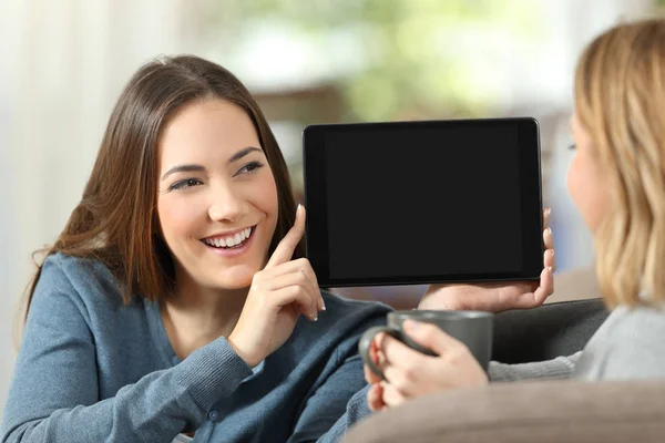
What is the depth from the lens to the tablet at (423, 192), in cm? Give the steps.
Opposite edges: (305, 202), (542, 202)
Real span across the view ≈ 24.1 cm
Span in the image = 542 - 305 = 237 px
Focal length ≈ 2160 px
Distance = focal length × real span / span in the image = 2160 × 24.1 / 237 = 219.6 cm
